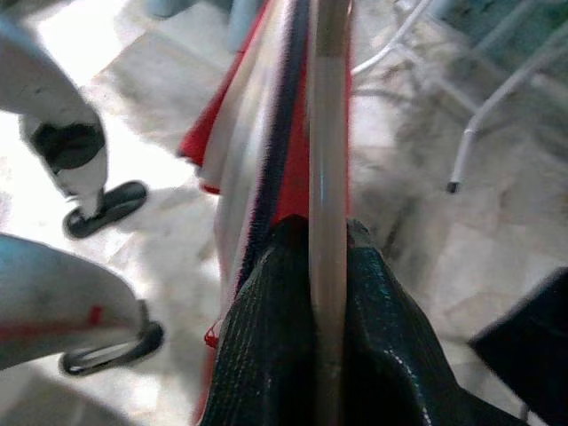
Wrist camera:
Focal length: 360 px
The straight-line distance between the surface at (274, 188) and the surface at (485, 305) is 103cm.
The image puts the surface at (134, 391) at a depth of 70cm.
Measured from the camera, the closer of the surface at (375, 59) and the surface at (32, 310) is the surface at (32, 310).
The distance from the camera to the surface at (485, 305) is 94cm.
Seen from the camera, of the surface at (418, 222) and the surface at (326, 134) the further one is the surface at (418, 222).
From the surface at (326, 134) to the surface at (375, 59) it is 107cm.
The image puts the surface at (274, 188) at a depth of 9cm.
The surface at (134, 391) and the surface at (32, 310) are 52cm apart.
